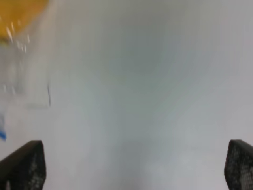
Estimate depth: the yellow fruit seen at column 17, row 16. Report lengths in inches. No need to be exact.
Around 12 inches.
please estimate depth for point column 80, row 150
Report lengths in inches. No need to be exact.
Around 14 inches.
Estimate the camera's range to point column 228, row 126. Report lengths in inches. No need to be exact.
Around 13 inches.
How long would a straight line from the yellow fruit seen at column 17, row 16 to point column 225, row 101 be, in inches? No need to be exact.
Around 12 inches.
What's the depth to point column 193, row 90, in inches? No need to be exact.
Around 13 inches.
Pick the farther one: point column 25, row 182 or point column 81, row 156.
Point column 81, row 156.
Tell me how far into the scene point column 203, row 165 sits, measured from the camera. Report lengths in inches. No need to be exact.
Around 14 inches.
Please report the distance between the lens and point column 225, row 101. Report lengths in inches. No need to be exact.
Around 13 inches.
